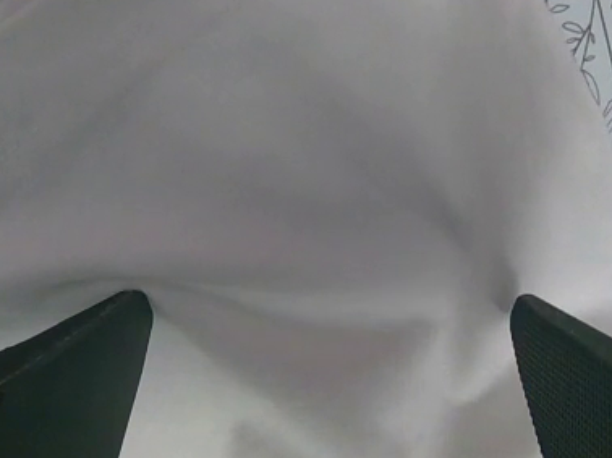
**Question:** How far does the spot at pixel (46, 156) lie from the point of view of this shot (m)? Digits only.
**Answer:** 0.132

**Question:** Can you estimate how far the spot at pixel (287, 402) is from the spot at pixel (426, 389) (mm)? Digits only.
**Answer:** 37

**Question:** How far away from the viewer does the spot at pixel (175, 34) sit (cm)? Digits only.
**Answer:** 12.6

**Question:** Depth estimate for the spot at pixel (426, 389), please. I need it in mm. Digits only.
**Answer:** 168

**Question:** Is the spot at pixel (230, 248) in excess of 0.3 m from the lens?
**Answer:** no

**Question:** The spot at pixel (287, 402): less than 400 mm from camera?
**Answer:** yes

